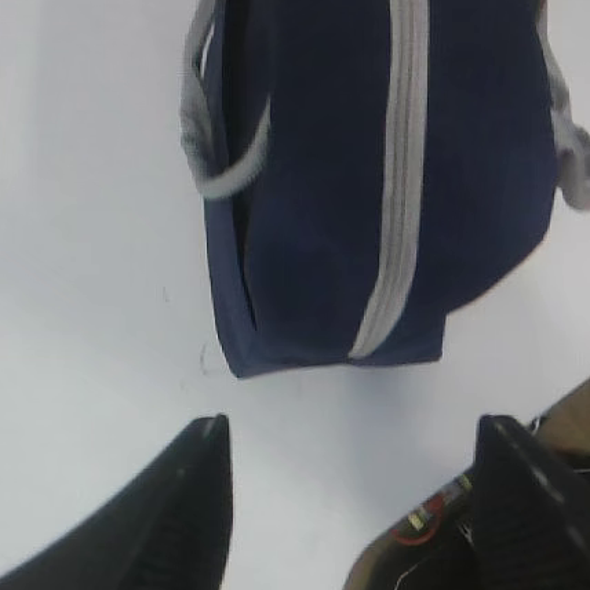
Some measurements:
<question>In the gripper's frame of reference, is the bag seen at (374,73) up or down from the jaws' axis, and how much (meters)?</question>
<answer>Up by 0.056 m.</answer>
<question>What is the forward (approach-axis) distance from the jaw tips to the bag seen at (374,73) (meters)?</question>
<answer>0.168 m.</answer>
